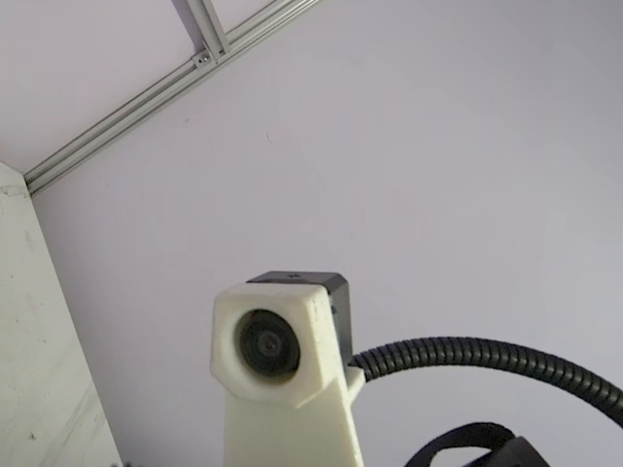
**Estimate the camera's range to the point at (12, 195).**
approx. 71.7 cm

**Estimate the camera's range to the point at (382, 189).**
approx. 81.2 cm

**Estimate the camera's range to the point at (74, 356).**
approx. 69.2 cm

